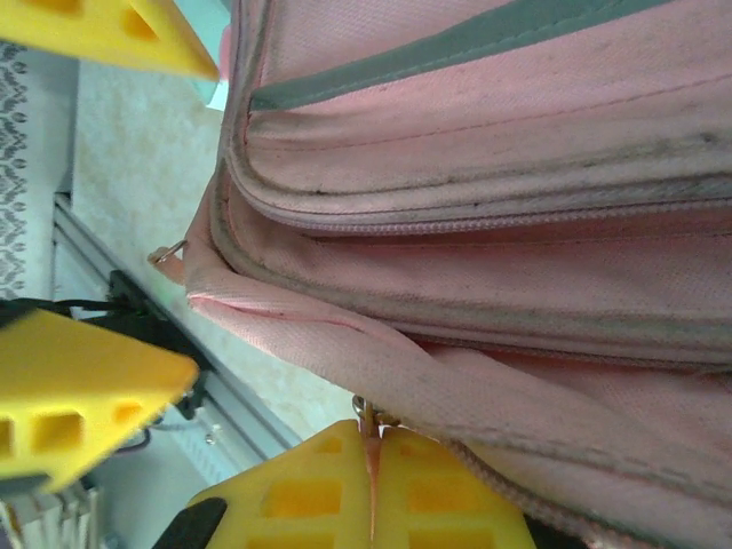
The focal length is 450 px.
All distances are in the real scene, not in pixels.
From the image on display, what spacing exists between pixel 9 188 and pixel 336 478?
2.348ft

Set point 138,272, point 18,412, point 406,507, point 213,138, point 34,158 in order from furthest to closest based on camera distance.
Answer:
point 34,158 → point 138,272 → point 213,138 → point 18,412 → point 406,507

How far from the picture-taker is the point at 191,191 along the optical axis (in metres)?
0.392

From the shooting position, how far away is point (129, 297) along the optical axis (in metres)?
0.480

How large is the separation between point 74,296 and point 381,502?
0.689 metres

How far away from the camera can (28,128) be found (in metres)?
0.573

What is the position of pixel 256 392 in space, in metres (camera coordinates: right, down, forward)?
(-0.090, 0.095, 0.359)

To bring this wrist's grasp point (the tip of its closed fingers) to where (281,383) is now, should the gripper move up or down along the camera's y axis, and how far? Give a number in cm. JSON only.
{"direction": "down", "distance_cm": 4.7}

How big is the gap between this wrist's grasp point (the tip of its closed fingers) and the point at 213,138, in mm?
332

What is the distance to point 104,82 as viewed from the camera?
19.11 inches

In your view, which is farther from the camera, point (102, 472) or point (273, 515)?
point (102, 472)

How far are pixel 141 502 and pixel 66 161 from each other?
0.467 m

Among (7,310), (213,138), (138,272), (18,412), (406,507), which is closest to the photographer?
(406,507)

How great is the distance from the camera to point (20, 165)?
1.917 feet

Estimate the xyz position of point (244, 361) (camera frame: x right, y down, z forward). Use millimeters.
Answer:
(-102, 72, 367)

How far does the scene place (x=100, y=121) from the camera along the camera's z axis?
19.80 inches

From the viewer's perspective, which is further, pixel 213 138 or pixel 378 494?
pixel 213 138

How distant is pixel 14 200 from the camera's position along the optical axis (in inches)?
23.48

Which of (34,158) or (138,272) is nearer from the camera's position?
(138,272)

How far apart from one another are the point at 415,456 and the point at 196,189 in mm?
364

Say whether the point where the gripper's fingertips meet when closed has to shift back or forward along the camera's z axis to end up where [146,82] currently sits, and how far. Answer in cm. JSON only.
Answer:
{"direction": "forward", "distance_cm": 33.2}

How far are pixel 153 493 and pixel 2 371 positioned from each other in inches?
19.86

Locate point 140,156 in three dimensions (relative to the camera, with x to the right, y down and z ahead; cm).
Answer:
(-23.0, -11.9, 44.8)

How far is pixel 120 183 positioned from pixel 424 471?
1.693ft

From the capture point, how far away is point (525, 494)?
0.064m

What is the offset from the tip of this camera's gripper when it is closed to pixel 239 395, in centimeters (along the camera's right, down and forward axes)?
(-10.9, 6.6, 28.1)

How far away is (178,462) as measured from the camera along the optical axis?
0.467 meters
